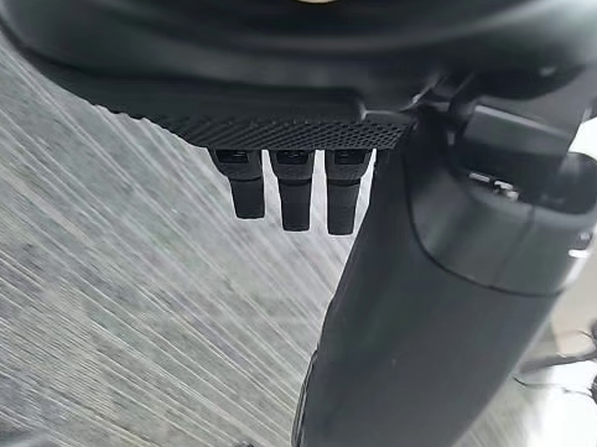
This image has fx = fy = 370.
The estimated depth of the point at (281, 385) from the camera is 81.8 cm.
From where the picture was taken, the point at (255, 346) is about 76.3 cm away.
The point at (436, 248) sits 6.4 cm from the camera.
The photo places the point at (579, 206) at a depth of 5.8 cm.
